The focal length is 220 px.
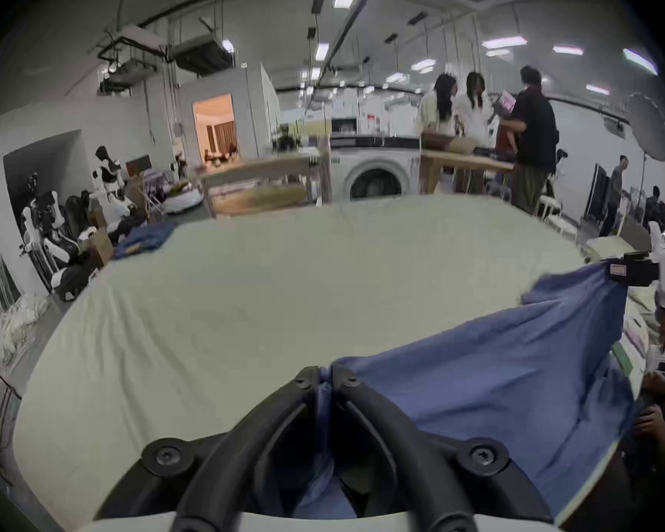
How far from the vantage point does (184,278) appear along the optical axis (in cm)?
46.9

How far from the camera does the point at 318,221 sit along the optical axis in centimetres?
73.6

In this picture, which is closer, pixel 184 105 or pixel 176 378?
pixel 176 378

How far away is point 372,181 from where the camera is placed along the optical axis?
1277 mm

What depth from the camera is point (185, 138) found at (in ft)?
13.996

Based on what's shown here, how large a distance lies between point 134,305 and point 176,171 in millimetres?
3238

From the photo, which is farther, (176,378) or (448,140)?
(448,140)

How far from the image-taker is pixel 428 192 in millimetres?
1358

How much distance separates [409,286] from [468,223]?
1.568ft

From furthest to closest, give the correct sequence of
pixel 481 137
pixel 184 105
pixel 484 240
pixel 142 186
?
pixel 184 105 > pixel 142 186 > pixel 481 137 > pixel 484 240

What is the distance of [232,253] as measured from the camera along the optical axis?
56.7 cm

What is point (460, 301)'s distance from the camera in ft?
1.249

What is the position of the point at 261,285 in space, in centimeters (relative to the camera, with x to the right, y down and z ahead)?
(-15.1, 4.0, 44.4)

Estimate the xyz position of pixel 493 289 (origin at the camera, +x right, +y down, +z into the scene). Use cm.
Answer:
(36.3, 4.9, 40.0)

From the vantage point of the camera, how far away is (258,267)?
1.650 feet

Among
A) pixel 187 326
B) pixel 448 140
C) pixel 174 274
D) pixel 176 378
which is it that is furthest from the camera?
pixel 448 140

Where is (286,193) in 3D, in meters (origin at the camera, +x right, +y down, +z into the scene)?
(-0.350, -0.556, 1.574)

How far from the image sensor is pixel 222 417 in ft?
0.697

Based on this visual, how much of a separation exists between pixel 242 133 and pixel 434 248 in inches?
235.69

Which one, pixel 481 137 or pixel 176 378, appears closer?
pixel 176 378

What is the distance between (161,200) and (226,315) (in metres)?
3.917

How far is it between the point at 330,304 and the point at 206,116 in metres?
6.599

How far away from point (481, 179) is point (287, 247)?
8.396 ft
